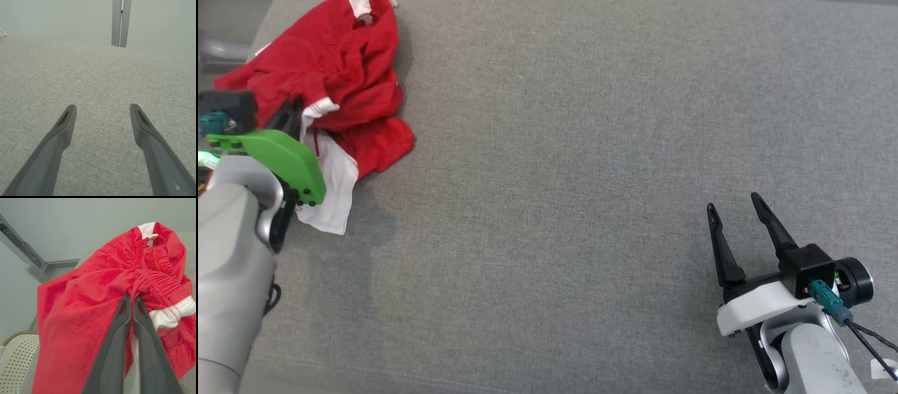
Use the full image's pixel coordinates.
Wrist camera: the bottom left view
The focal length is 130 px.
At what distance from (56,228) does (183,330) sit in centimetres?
75.6

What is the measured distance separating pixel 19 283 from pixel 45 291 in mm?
499

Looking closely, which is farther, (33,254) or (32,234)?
(33,254)

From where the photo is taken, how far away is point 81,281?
0.160 meters

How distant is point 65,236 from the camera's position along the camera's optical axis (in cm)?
74.4

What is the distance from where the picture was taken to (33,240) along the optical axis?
834mm

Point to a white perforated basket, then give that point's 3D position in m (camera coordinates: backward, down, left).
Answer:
(8, 361), at (-0.567, 0.247, 0.333)

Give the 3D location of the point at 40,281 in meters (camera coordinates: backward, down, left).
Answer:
(-0.707, -0.072, 0.271)

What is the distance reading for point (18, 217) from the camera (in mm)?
720

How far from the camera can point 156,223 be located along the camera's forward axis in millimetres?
206

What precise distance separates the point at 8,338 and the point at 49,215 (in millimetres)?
558

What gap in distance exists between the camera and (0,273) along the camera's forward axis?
0.544 m

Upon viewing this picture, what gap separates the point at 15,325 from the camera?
60.9 centimetres

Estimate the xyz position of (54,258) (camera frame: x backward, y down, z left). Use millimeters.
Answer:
(-927, -245, 275)

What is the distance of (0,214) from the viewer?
28.57 inches

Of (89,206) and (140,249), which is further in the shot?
(89,206)

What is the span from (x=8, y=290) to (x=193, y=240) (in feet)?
2.090

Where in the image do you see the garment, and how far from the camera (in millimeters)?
[84, 306], 143 millimeters

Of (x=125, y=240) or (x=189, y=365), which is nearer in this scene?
(x=189, y=365)
